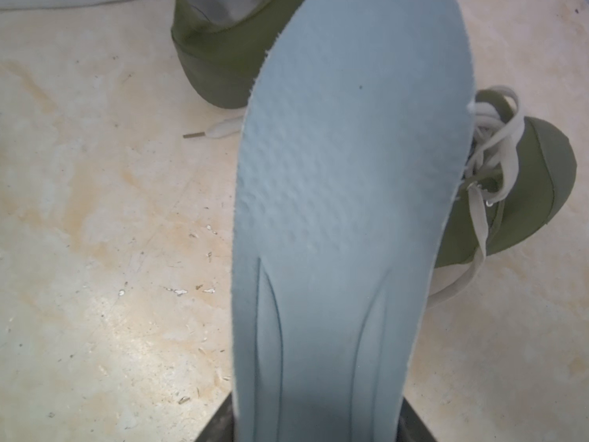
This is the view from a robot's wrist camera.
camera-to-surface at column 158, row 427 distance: 199 mm
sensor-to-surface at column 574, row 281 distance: 232 mm
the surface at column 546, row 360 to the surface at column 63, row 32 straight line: 495 mm
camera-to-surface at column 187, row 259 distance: 219 mm
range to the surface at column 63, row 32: 241 mm
